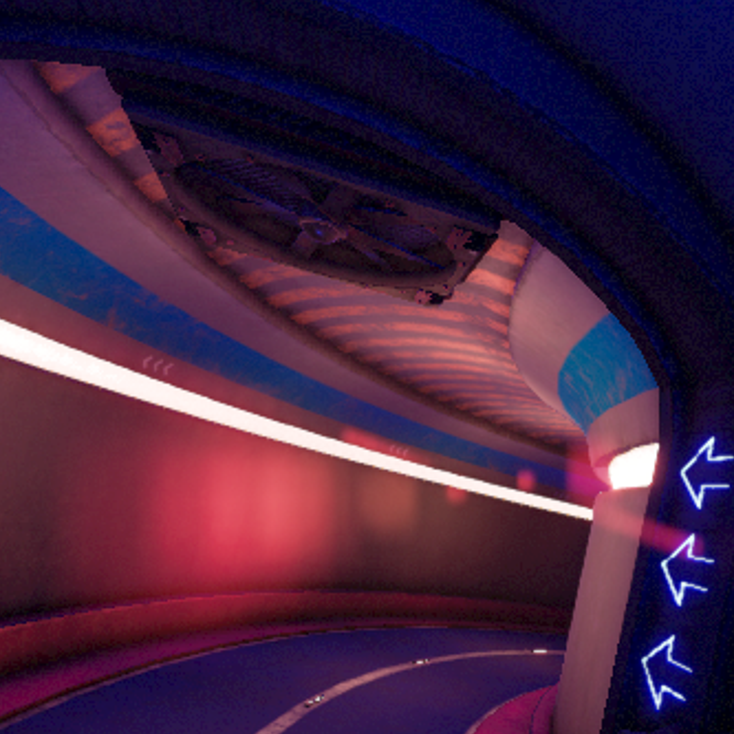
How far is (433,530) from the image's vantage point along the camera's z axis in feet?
130

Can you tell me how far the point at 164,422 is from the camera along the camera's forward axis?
2461 cm

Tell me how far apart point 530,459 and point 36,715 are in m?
30.9

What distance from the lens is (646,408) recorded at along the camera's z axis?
12.1m

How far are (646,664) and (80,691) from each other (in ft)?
49.7

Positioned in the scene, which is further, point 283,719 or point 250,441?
point 250,441

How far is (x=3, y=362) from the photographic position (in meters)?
18.0

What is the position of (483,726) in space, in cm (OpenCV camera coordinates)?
(354, 1111, 2001)

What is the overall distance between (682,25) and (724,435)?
497 cm

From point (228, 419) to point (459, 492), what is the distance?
679 inches

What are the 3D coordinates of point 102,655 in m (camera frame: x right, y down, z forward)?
(-7.65, 8.67, 21.40)

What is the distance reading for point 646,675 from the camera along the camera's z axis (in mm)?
9064

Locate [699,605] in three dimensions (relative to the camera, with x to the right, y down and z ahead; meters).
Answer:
(4.36, 3.12, 8.30)

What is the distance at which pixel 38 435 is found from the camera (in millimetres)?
19669

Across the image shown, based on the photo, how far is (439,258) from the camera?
1473 cm

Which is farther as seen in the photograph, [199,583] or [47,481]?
[199,583]

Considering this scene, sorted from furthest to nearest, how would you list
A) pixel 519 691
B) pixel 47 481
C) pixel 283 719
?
pixel 519 691 → pixel 47 481 → pixel 283 719

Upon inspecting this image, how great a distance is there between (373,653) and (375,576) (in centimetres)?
872

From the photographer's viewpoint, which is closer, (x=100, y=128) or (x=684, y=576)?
(x=684, y=576)

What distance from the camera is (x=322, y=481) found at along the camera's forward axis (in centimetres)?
3340

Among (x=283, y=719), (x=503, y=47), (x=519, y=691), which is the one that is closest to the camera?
(x=503, y=47)

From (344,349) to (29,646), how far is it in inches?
561

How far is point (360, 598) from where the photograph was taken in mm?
35054
